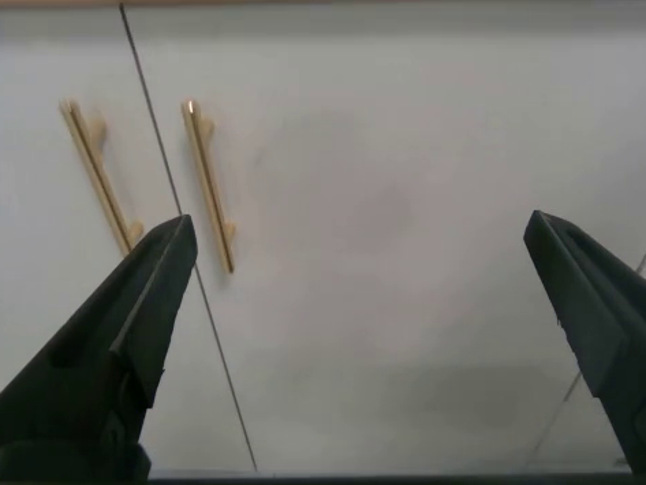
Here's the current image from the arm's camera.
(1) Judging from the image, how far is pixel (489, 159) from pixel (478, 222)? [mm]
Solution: 61
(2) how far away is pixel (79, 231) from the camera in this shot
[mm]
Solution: 406
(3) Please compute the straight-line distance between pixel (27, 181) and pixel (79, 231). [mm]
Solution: 59
